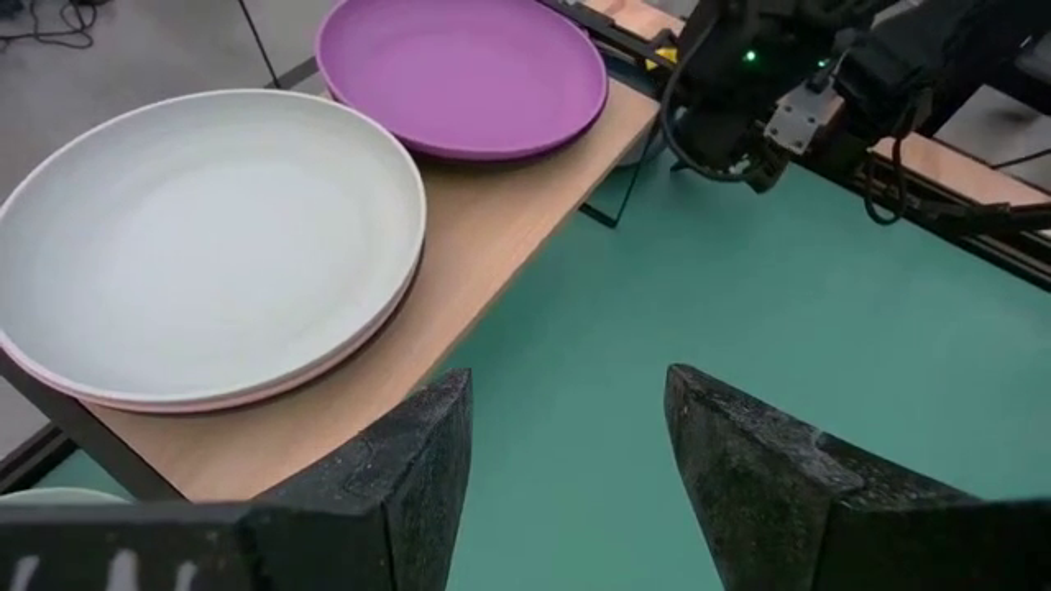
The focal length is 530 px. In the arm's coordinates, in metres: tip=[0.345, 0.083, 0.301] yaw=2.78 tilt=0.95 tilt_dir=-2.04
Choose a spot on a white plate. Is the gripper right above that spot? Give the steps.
White plate: pixel (214, 229)
Spot straight below the gripper: (482, 577)
Error right in the picture ≈ -0.162 m
Error up in the picture ≈ 0.145 m
Picture right, in the arm's axes = (cos(yaw), sin(yaw)) = (cos(2.78), sin(2.78)) = (-0.935, 0.354)
Picture up, in the arm's axes = (-sin(yaw), cos(yaw)) = (-0.354, -0.935)
Move = error right × picture right + error up × picture up = -0.162 × (-0.935, 0.354) + 0.145 × (-0.354, -0.935) = (0.100, -0.193) m
New position = tip + move = (0.345, 0.083) + (0.100, -0.193) = (0.445, -0.110) m
Distance to move = √(0.100² + (-0.193)²) = 0.217 m
Lined up (within 0.02 m)? 0.217 ≥ 0.02, so no
